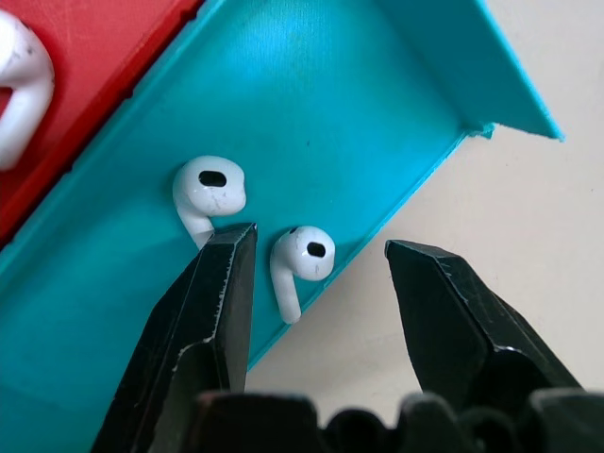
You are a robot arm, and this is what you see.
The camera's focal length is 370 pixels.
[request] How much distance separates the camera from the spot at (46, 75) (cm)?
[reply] 7.5 cm.
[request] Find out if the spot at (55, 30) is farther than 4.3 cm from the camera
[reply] Yes.
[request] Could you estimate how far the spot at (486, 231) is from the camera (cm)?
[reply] 12.8 cm.
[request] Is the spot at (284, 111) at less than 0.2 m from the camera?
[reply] Yes.
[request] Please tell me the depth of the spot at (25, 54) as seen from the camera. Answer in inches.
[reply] 2.7 in.
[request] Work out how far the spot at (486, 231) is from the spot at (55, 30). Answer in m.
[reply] 0.133 m.
